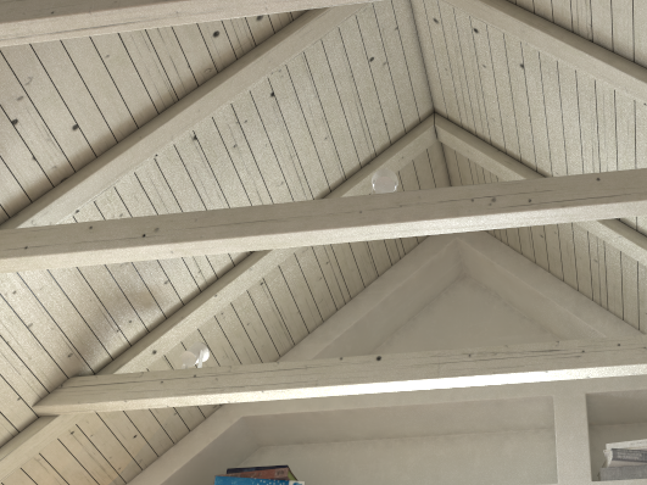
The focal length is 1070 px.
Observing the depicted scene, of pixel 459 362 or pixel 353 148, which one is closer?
pixel 459 362

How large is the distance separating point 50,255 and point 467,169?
4.91 ft

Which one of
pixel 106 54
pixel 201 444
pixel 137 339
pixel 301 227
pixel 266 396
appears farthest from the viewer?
pixel 201 444

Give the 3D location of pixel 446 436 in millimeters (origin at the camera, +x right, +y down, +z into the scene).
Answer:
(393, 623, 3388)

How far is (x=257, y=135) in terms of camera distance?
2.94m

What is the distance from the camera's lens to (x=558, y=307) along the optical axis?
3.37 meters

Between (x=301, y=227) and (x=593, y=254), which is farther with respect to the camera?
(x=593, y=254)

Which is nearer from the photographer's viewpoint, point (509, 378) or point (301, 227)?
point (301, 227)

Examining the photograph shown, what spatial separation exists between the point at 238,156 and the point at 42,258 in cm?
70

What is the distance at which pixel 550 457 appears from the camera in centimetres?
325

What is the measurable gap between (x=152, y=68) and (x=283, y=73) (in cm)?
40

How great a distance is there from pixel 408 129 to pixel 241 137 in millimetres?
636

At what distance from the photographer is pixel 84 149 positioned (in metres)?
2.62

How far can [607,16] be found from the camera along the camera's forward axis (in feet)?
7.88

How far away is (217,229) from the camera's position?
233 centimetres

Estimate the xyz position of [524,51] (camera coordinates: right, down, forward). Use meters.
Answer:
(0.52, -0.49, 2.75)

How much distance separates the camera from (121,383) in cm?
290

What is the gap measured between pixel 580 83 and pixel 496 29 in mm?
285

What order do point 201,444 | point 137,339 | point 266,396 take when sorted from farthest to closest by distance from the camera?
point 201,444
point 137,339
point 266,396

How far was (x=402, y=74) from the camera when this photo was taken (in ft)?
10.4

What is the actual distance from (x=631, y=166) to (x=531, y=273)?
0.83 meters

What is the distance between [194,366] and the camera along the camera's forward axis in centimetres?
325

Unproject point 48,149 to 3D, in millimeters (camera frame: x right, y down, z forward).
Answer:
(-626, -211, 2557)
